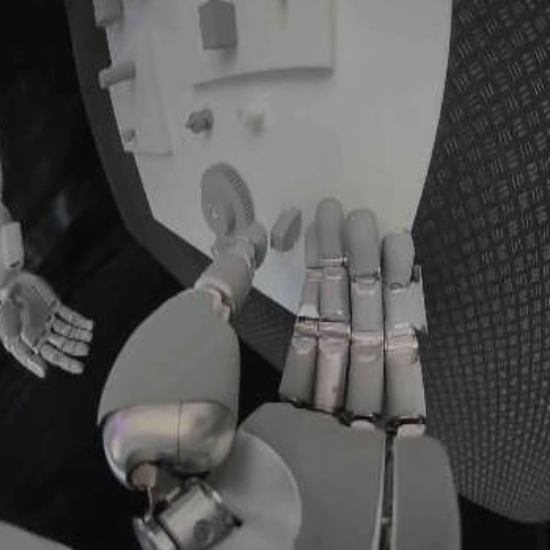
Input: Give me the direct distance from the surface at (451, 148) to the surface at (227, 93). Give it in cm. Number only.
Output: 13.8
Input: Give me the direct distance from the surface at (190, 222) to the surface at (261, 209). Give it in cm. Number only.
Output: 14.1
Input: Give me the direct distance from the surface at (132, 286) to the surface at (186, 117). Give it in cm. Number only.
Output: 111.8
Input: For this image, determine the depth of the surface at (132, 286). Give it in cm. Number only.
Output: 101.9
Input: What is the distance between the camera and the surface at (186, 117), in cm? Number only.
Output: 16.3
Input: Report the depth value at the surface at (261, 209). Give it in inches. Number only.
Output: 6.5
